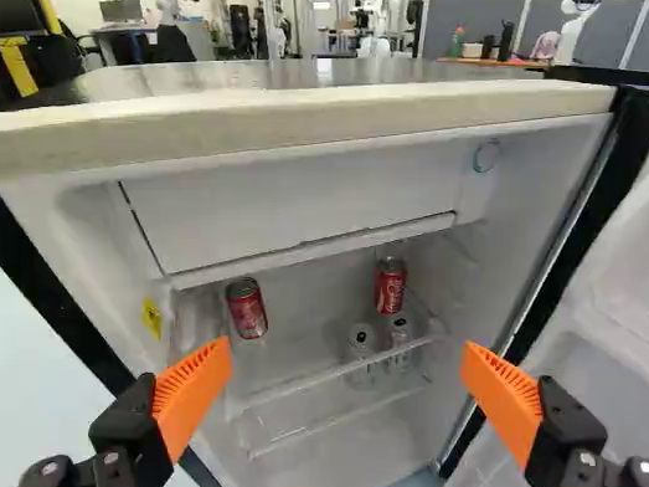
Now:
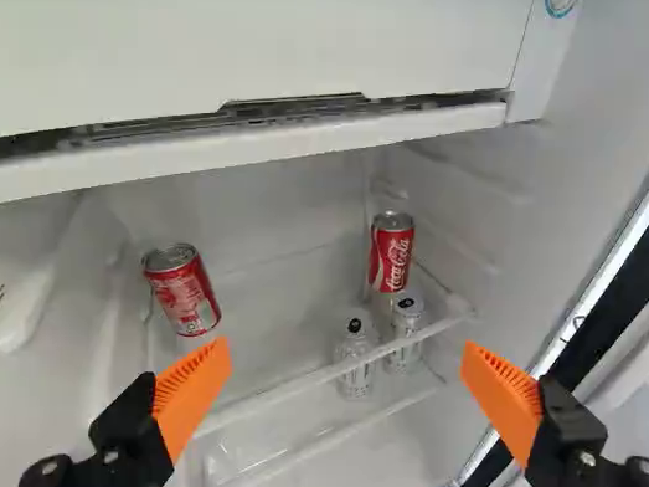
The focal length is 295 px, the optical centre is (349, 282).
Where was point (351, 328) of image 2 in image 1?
[359, 338]
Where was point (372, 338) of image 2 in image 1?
[374, 346]
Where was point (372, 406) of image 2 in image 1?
[373, 396]
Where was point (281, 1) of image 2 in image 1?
[326, 203]
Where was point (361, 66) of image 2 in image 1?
[364, 218]
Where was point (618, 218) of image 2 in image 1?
[521, 287]
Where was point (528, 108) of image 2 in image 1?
[470, 215]
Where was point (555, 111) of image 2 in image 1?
[488, 217]
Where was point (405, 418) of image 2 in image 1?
[401, 409]
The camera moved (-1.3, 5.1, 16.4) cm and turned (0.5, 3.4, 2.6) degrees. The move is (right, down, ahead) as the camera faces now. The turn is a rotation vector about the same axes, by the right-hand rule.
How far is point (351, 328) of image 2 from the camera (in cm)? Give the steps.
Match in image 1: (359, 338)
Lens distortion: small
Corrected for the turn = (359, 338) rotated by (-0.5, -3.4, -2.6) degrees = (344, 341)
Disparity in y = 341 - 328 = 13 px
Pixels from centre = 341 - 282 = 59 px
Depth = (focal length × move down - pixels from centre × move ahead) / disparity = (295 × 5.1 - 59 × 16.4) / 13 = (1504.5 - 967.6) / 13 = 536.9 / 13 = 41.3 cm
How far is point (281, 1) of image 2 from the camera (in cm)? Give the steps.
Match in image 1: (326, 203)
Lens distortion: too large to triangulate
Depth ≈ 12.8 cm
